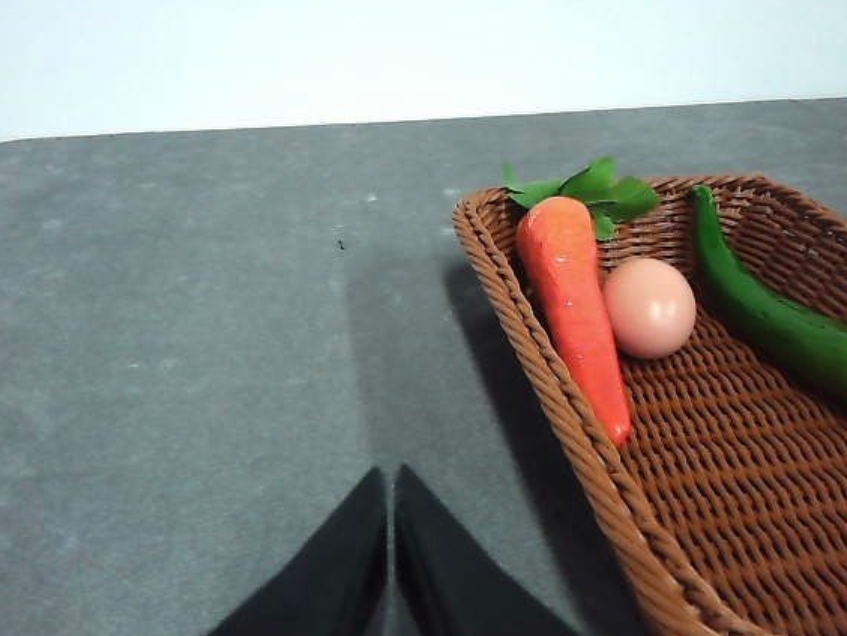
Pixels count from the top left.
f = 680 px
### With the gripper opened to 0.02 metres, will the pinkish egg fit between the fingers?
No

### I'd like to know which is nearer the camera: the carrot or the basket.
Closer: the basket

